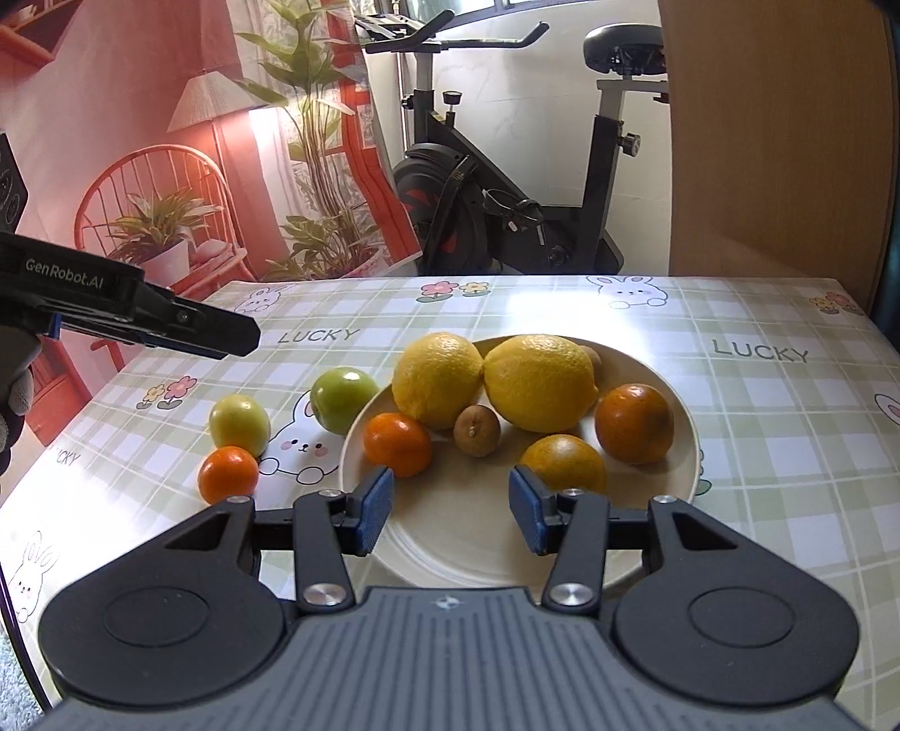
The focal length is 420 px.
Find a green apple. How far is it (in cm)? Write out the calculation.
Position in the image: (341, 397)
Opposite edges: (319, 423), (359, 369)
Apparent size = √((359 − 319)² + (423 − 369)²) = 67 px
Real size ≈ 4.3 cm
Depth = focal length × real size / apparent size = 420 × 4.3 / 67 = 27.0 cm
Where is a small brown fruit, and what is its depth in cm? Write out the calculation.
Position in the image: (477, 431)
Opposite edges: (469, 455), (485, 407)
Apparent size = √((485 − 469)² + (455 − 407)²) = 51 px
Real size ≈ 2.8 cm
Depth = focal length × real size / apparent size = 420 × 2.8 / 51 = 23.1 cm
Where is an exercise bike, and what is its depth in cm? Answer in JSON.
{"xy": [507, 197], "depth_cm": 86.2}
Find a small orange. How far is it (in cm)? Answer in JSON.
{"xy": [228, 474], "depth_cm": 22.1}
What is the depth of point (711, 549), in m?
0.065
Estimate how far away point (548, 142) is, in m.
1.137
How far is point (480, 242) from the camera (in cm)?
116.8
